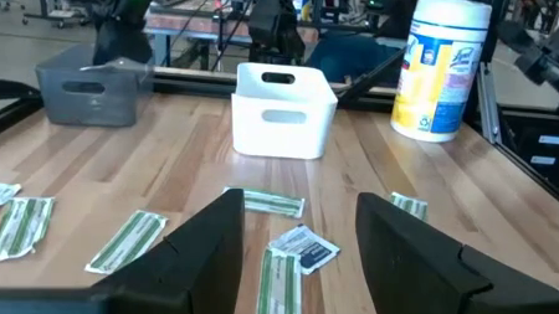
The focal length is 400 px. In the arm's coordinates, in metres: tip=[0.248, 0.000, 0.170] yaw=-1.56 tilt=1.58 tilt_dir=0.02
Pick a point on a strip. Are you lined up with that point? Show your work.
Strip: at (127, 246)
Spot straight below the gripper: below the image
Offset right in the image: about -0.127 m
Offset up in the image: about 0.207 m
Image right, in the arm's axes = (cos(yaw), sin(yaw)) = (cos(-1.56), sin(-1.56)) = (0.011, -1.000)
Image up, in the arm's axes = (-sin(yaw), cos(yaw)) = (1.000, 0.011)
Move = offset right * image right + offset up * image up = -0.127 * (0.011, -1.000) + 0.207 * (1.000, 0.011) = (0.206, 0.129) m
Target = tip + move = (0.248, 0.000) + (0.206, 0.129) = (0.454, 0.129) m
Length of the move = sqrt(0.206^2 + 0.129^2) = 0.243 m
Lined up (within 0.02 m)? 0.243 >= 0.02, so no
